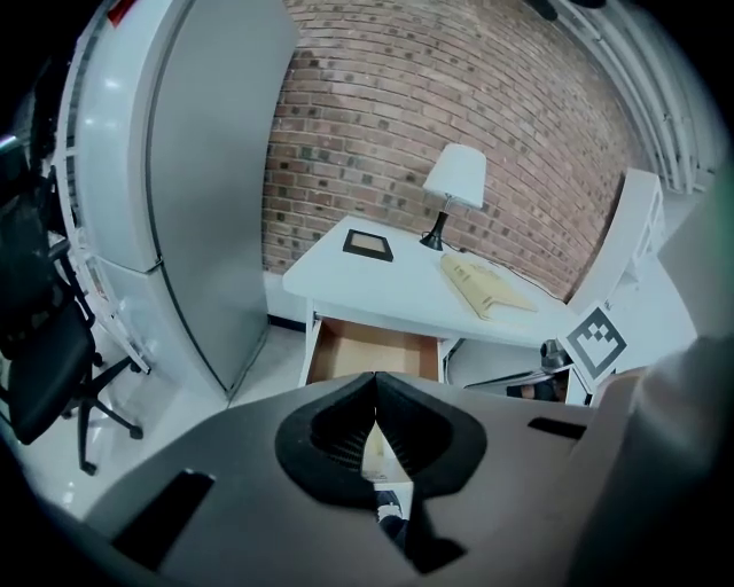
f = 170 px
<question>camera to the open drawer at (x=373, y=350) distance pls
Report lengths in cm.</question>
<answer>Roughly 45.2 centimetres.</answer>
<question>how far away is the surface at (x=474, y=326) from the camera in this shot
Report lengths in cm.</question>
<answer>The surface at (x=474, y=326) sits about 25.9 centimetres away.</answer>
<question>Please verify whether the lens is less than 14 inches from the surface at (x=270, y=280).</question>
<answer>No.</answer>
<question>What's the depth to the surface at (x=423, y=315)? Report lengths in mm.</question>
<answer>248 millimetres or so.</answer>
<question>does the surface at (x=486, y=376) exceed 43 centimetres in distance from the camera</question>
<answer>Yes.</answer>
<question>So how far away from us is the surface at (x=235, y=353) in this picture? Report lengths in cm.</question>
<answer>The depth is 65.9 centimetres.</answer>
